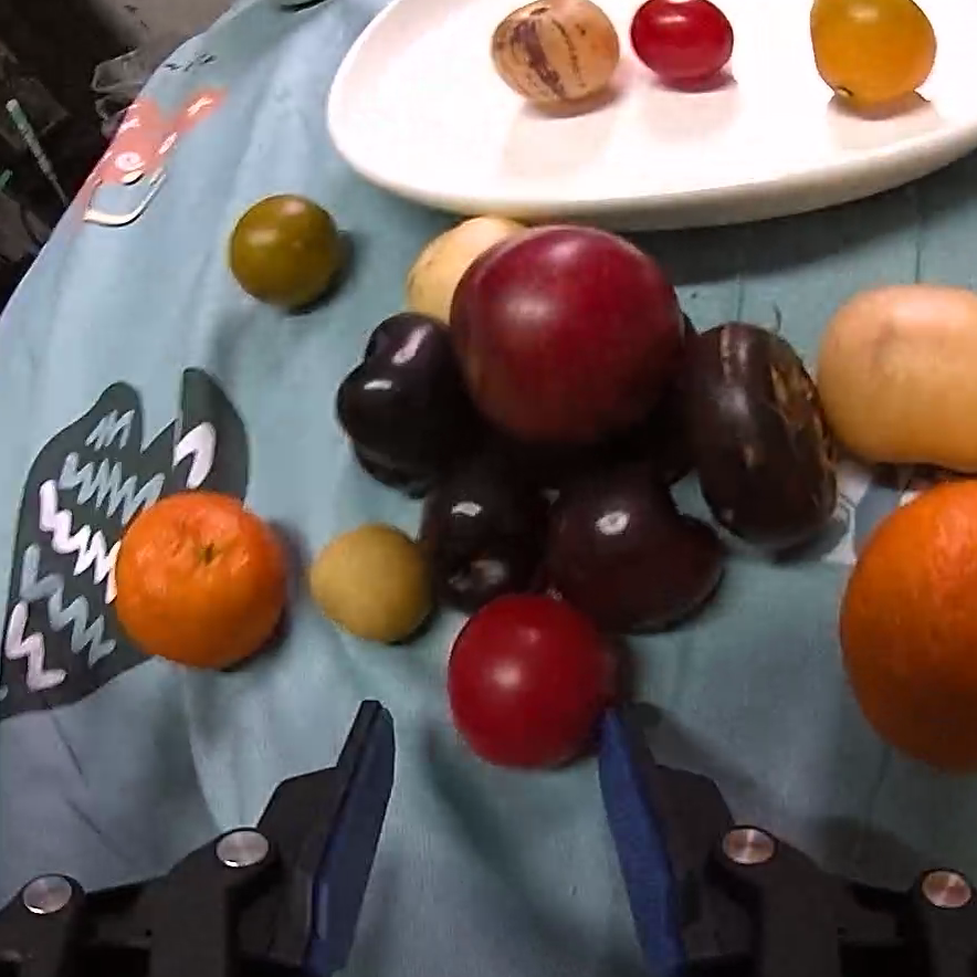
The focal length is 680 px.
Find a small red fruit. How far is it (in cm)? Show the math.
Position in the image: (531, 680)
Edge pixels: (534, 592), (534, 769)
Span in pixels = 769 - 592 = 177 px
Actual span ≈ 3.1 cm
Distance = focal length × actual span / span in pixels = 680 × 3.1 / 177 = 11.9 cm
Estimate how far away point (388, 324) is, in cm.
12.9
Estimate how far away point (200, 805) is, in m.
0.16
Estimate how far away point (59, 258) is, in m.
0.34
